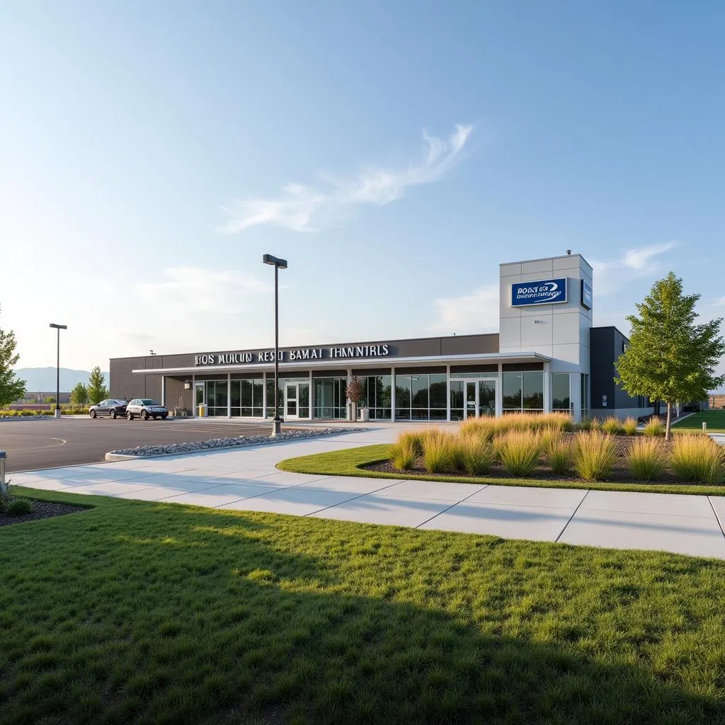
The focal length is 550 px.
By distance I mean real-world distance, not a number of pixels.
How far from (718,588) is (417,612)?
8.64 ft

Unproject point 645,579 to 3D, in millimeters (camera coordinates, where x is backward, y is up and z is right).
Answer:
(-4844, -1920, 2502)

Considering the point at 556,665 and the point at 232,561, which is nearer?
the point at 556,665

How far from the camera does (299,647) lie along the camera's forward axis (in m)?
3.78

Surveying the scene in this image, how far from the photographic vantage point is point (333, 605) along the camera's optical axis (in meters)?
4.42

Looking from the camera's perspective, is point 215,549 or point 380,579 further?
point 215,549

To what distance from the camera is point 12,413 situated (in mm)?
50562

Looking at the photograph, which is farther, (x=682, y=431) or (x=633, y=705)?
(x=682, y=431)

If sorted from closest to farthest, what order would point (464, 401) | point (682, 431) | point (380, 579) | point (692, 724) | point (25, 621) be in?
1. point (692, 724)
2. point (25, 621)
3. point (380, 579)
4. point (682, 431)
5. point (464, 401)

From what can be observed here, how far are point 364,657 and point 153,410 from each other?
40190 millimetres

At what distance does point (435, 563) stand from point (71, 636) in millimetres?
3188

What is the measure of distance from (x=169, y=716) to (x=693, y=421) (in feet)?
144

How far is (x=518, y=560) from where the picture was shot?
5.44 m

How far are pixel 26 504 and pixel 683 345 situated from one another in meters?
19.9

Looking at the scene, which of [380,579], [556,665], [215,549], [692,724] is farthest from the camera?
[215,549]

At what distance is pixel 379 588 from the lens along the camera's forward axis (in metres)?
4.79

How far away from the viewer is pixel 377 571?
5270mm

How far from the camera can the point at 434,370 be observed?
115ft

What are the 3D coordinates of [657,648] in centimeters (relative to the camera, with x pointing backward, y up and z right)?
(-364, -190, 196)

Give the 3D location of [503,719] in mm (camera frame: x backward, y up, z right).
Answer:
(-3000, -1957, 774)

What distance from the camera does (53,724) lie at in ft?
10.1

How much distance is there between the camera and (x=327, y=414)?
40.2 metres

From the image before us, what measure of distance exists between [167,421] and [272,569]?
3545 cm
